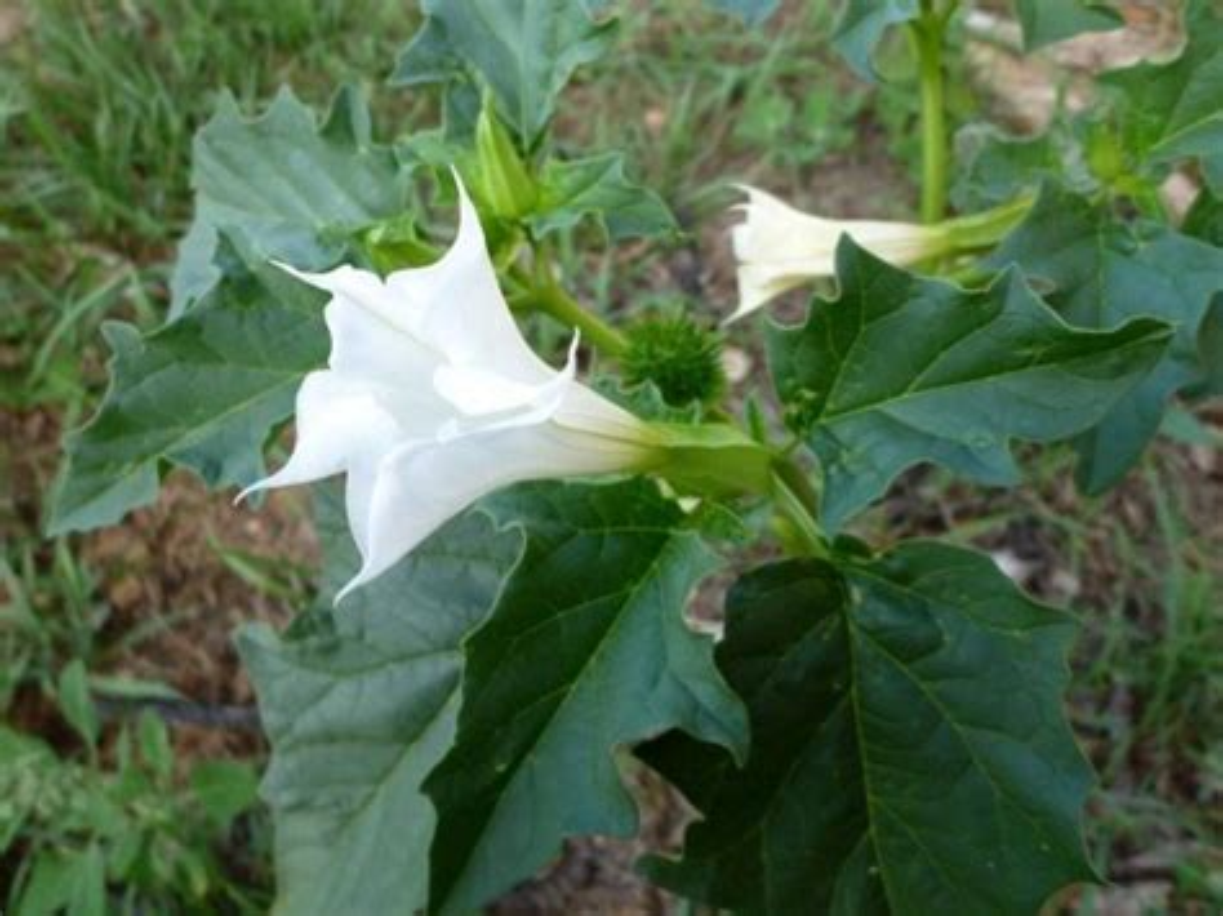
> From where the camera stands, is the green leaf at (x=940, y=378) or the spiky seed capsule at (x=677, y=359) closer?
The green leaf, it seems.
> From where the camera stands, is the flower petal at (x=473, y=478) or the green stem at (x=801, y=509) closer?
The flower petal, it seems.
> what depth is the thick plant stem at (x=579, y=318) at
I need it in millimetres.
Maybe 491 mm.
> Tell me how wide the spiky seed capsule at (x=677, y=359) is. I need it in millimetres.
I'd say 22 mm.
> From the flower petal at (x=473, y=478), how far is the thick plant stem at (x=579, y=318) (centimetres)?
They're about 11.2 cm apart.
